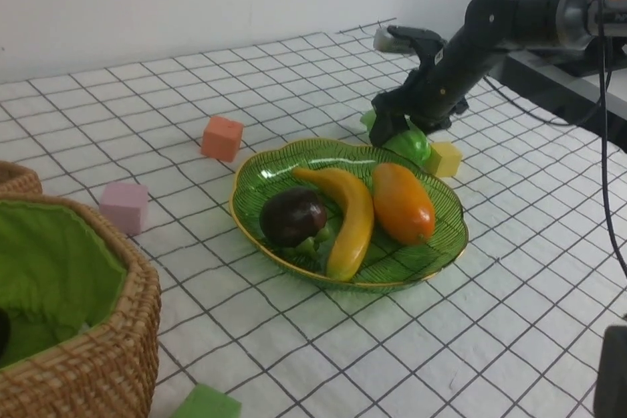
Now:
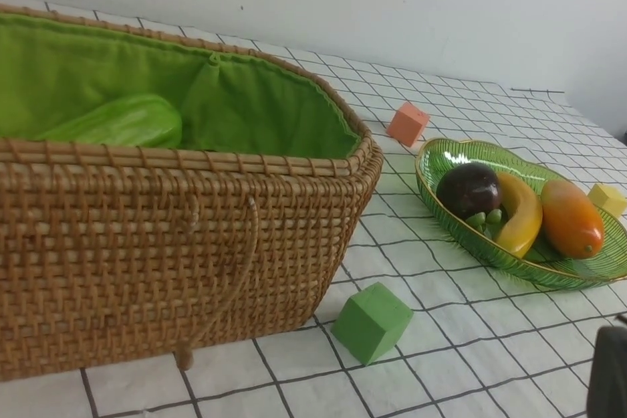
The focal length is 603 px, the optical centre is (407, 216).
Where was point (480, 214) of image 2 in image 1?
[308, 239]
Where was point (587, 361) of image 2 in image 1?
[431, 359]
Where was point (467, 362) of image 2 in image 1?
[312, 415]
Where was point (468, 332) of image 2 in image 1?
[310, 378]
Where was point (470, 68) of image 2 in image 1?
[289, 27]
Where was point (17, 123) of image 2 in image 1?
out of view
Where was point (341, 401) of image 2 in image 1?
out of view
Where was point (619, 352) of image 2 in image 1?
on the gripper
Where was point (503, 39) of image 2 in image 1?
out of view
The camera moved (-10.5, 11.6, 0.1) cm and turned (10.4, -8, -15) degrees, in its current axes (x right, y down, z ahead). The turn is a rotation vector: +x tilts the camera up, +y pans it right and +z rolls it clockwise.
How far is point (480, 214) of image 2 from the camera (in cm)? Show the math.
In image 1: (308, 239)
Lens distortion: small
Corrected for the turn = (308, 239) rotated by (-10.4, 8, 15) degrees = (374, 333)
Parallax in y = 333 - 214 = 119 px
Pixels from centre = 333 - 216 = 117 px
Depth = (focal length * move down - pixels from centre * move ahead) / parallax = (603 * 11.6 - 117 * 0.1) / 119 = (6994.8 - 11.7) / 119 = 6983.1 / 119 = 58.7 cm
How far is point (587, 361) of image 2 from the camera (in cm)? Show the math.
In image 1: (431, 359)
Lens distortion: small
Corrected for the turn = (431, 359) rotated by (-10.4, 8, 15) degrees = (464, 495)
Parallax in y = 495 - 361 = 134 px
Pixels from centre = 495 - 216 = 279 px
Depth = (focal length * move down - pixels from centre * move ahead) / parallax = (603 * 11.6 - 279 * 0.1) / 134 = (6994.8 - 27.9) / 134 = 6966.9 / 134 = 52.0 cm
